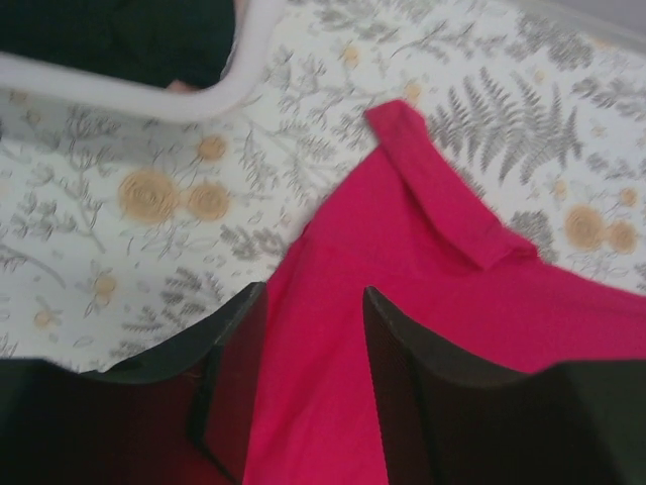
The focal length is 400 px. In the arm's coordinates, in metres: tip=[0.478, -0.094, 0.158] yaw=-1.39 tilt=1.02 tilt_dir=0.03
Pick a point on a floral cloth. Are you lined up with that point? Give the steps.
Floral cloth: pixel (137, 222)
Spot straight below the gripper: (269, 295)
Offset right in the picture ≈ -0.090 m
Offset up in the picture ≈ 0.048 m
Picture right, in the arm's axes = (cos(yaw), sin(yaw)) = (cos(-1.39), sin(-1.39)) = (0.180, -0.984)
Picture up, in the arm's axes = (-sin(yaw), cos(yaw)) = (0.984, 0.180)
Move = offset right · picture right + offset up · picture up = -0.090 · (0.180, -0.984) + 0.048 · (0.984, 0.180) = (0.031, 0.097) m
Target = tip + move = (0.478, -0.094) + (0.031, 0.097) = (0.509, 0.003) m
Length of the move = √(0.031² + 0.097²) = 0.102 m
Lined up (within 0.02 m)? 0.102 ≥ 0.02, so no
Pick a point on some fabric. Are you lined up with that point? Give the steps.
Fabric: pixel (402, 229)
Spot straight below the gripper: (269, 295)
Offset right in the picture ≈ 0.097 m
Offset up in the picture ≈ 0.048 m
Picture right, in the arm's axes = (cos(yaw), sin(yaw)) = (cos(-1.39), sin(-1.39)) = (0.180, -0.984)
Picture up, in the arm's axes = (-sin(yaw), cos(yaw)) = (0.984, 0.180)
Move = offset right · picture right + offset up · picture up = 0.097 · (0.180, -0.984) + 0.048 · (0.984, 0.180) = (0.065, -0.087) m
Target = tip + move = (0.478, -0.094) + (0.065, -0.087) = (0.543, -0.181) m
Length of the move = √(0.065² + (-0.087)²) = 0.109 m
Lined up (within 0.02 m)? 0.109 ≥ 0.02, so no
